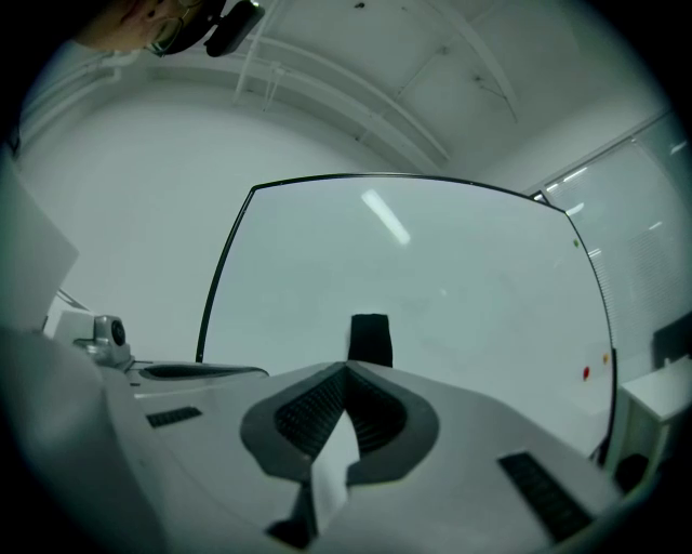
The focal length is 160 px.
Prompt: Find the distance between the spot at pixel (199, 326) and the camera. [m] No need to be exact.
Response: About 0.43 metres.

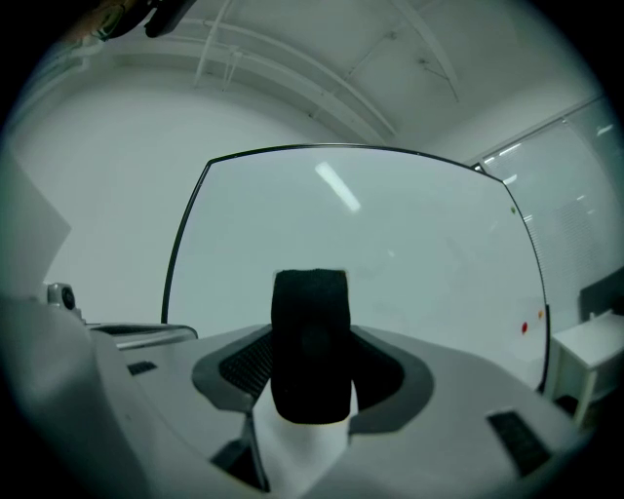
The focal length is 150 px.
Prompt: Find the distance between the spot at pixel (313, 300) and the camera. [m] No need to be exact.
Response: About 0.10 metres.

